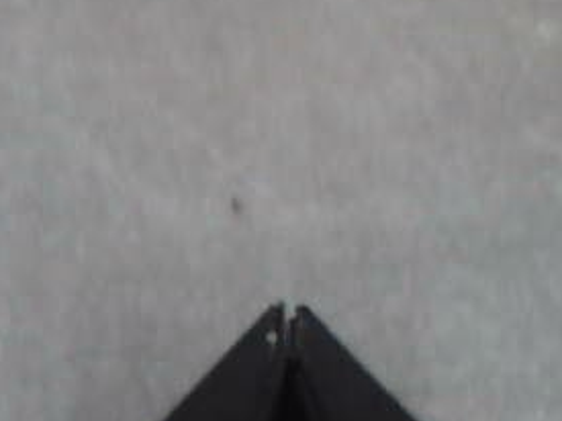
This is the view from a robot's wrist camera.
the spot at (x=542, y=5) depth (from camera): 324 millimeters
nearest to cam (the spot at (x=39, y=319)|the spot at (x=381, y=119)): the spot at (x=39, y=319)
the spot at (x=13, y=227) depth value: 257 millimeters
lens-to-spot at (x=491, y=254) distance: 243 millimeters
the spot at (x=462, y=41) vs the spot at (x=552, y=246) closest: the spot at (x=552, y=246)
